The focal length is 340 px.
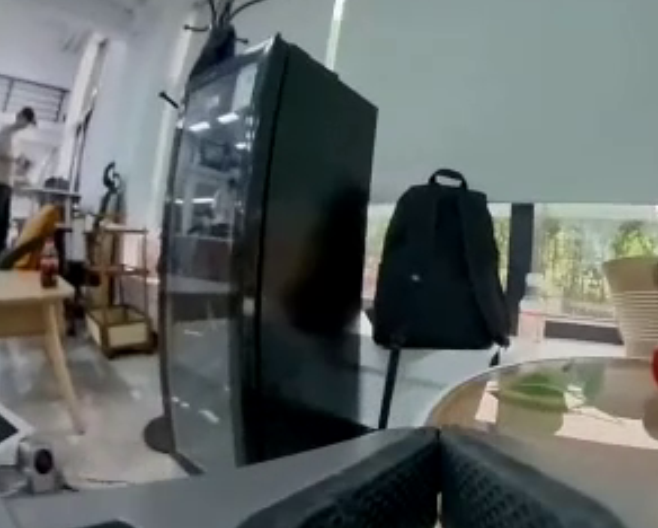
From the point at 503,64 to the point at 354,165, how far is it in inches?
23.32

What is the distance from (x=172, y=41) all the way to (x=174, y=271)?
260.5 centimetres

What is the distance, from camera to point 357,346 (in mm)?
994

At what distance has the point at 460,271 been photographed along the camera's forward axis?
0.83 metres

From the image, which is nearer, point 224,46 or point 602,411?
point 602,411

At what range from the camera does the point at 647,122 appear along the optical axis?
1.967 ft

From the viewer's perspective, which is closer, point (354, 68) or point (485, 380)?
point (485, 380)

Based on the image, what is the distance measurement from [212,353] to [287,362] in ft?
0.54

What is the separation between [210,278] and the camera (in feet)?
2.51

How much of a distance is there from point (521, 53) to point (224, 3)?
1.04 metres

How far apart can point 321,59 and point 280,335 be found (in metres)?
1.28

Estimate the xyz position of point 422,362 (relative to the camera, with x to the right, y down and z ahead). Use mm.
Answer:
(233, 258, 846)

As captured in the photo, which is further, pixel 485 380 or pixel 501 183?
pixel 501 183

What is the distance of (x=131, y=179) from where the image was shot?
2582 mm

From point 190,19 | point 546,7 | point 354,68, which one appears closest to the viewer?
point 546,7

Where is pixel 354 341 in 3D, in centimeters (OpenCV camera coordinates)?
(6.9, 22.4, 98.1)

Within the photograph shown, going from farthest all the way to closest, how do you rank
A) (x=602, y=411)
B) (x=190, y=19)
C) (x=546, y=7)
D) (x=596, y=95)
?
(x=190, y=19) → (x=546, y=7) → (x=596, y=95) → (x=602, y=411)

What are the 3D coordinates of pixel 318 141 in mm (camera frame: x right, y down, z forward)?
(-33, -291, 809)

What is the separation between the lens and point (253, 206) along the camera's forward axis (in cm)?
70.0

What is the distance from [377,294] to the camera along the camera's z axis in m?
0.89

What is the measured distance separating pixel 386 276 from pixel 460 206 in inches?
11.33

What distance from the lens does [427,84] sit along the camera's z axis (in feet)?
3.55

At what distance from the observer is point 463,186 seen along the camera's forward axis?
3.015 feet
